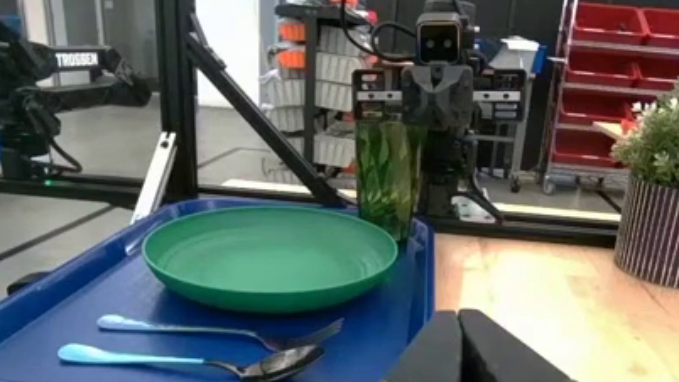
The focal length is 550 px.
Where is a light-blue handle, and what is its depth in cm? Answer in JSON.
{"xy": [81, 354], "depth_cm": 40.0}
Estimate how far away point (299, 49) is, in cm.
263.3
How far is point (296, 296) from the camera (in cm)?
44.6
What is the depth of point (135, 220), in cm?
63.6
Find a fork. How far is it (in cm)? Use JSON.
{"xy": [115, 321], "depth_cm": 44.8}
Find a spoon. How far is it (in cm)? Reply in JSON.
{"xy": [291, 360], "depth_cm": 38.0}
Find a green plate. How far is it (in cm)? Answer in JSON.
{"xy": [281, 259], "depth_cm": 58.6}
